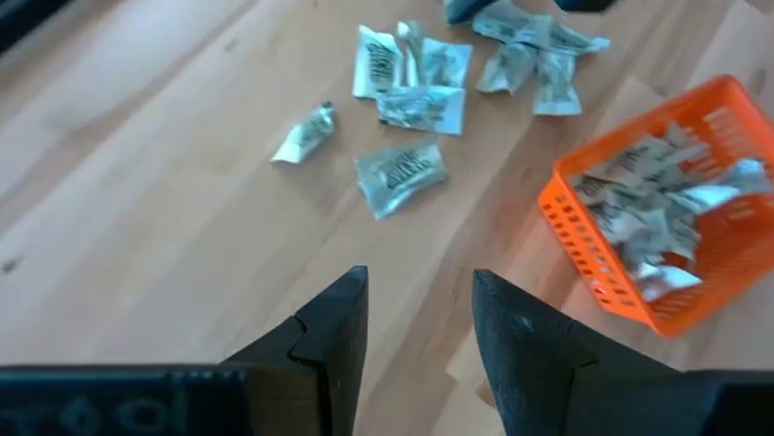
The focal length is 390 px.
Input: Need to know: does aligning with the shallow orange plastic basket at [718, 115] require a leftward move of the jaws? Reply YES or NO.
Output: NO.
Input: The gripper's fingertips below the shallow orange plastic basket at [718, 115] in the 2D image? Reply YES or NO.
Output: YES.
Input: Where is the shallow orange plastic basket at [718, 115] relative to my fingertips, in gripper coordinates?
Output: 21.7 cm to the right, 3.2 cm up and 18.1 cm forward.
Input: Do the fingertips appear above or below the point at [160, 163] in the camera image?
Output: Below.
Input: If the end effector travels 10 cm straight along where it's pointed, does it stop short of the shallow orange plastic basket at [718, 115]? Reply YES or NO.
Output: YES.
